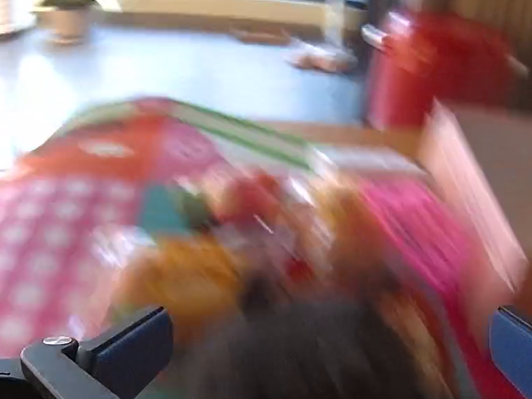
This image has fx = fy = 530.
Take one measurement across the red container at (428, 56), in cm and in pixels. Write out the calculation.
Actual size ≈ 29.9 cm
Edge pixels: (370, 70), (519, 63)
Apparent size = √((519 - 370)² + (70 - 63)²) = 149 px
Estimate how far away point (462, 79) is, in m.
0.937
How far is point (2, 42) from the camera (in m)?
2.205
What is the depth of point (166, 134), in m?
0.444
